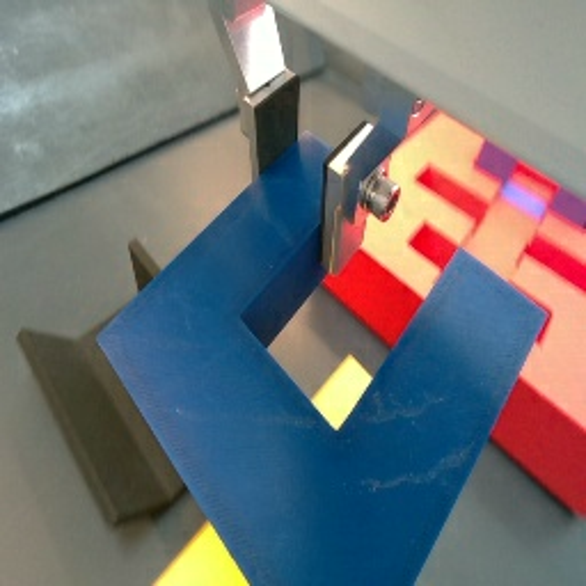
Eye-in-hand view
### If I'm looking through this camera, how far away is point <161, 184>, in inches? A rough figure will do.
15 inches

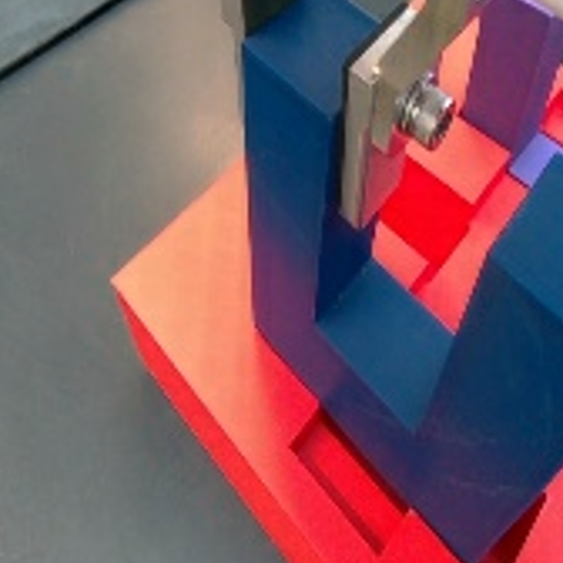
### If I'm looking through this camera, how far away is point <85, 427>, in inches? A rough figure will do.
10 inches

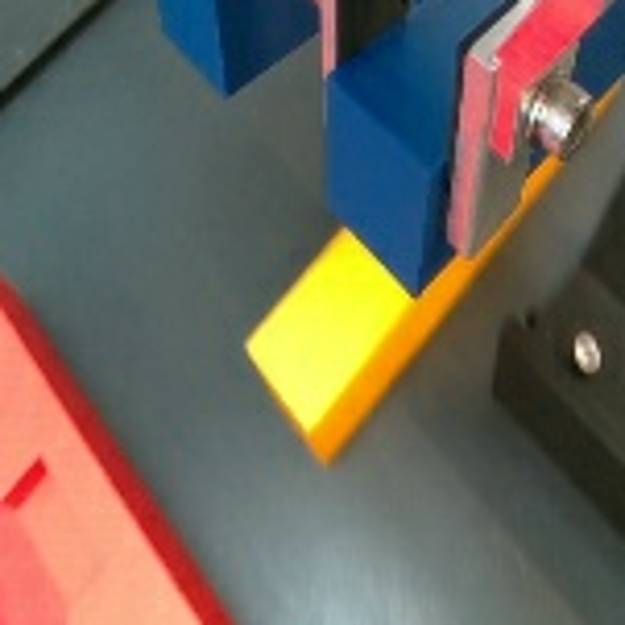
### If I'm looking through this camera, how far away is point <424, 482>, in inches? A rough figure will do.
10 inches

